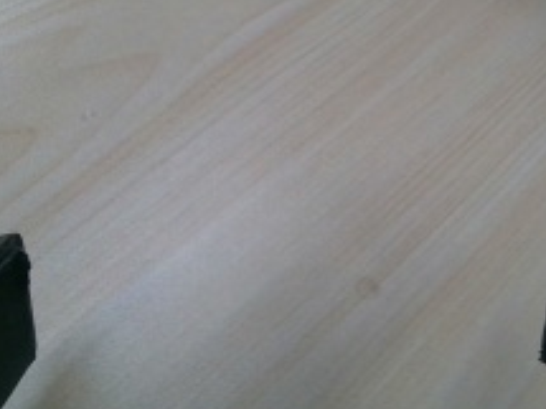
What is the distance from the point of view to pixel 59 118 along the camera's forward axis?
0.466 ft

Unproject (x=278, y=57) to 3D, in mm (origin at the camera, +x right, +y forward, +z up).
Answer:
(1, 166, 44)

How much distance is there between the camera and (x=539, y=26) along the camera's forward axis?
7.74 inches

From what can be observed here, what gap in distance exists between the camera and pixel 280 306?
13.1 centimetres

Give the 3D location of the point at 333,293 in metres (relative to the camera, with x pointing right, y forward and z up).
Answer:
(0.015, 0.136, -0.022)

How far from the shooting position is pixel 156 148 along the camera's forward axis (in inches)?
5.66

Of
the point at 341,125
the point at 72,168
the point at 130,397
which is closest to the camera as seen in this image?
the point at 130,397

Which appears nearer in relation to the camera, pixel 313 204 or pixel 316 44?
pixel 313 204

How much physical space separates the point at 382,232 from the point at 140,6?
3.83 inches

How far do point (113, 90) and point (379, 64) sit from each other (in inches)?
3.18

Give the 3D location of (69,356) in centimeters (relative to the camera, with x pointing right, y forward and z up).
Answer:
(-4.4, 11.6, -3.3)

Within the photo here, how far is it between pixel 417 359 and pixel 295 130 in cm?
6.8

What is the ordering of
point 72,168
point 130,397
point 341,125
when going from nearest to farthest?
point 130,397 < point 72,168 < point 341,125

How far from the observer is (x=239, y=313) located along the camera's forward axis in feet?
0.422

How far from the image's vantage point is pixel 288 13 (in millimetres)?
175

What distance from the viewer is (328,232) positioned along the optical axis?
0.143 metres

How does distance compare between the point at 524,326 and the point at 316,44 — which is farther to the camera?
the point at 316,44

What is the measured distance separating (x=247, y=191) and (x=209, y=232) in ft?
0.051

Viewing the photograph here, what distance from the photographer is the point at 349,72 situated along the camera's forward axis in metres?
0.169

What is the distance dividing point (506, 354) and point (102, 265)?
0.100 m

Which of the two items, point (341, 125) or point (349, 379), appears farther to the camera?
point (341, 125)

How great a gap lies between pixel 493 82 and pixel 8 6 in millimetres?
149

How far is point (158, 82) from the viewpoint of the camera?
153 millimetres
